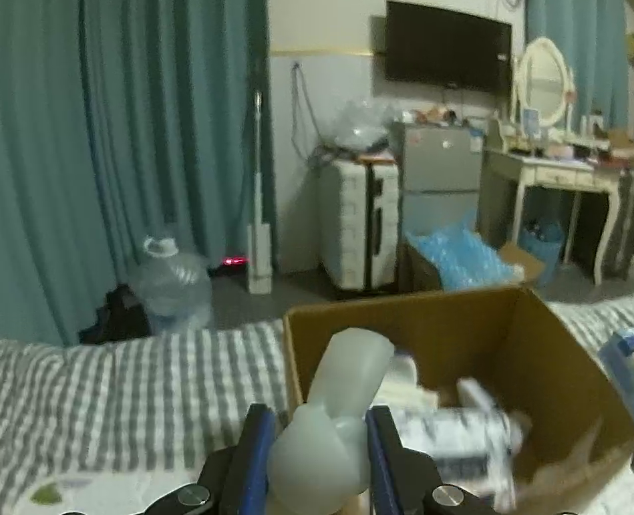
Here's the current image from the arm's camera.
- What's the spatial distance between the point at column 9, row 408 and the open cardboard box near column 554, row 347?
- Roughly 21.6 inches in a straight line.
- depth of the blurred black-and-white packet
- Around 8.4 inches.
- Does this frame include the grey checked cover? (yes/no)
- Yes.
